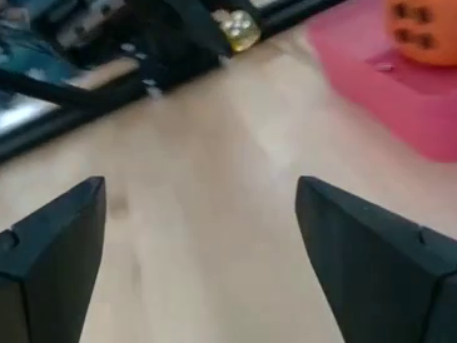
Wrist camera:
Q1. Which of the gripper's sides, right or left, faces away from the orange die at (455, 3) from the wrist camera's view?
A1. Left.

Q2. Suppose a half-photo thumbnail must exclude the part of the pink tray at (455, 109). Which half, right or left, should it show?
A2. Left.

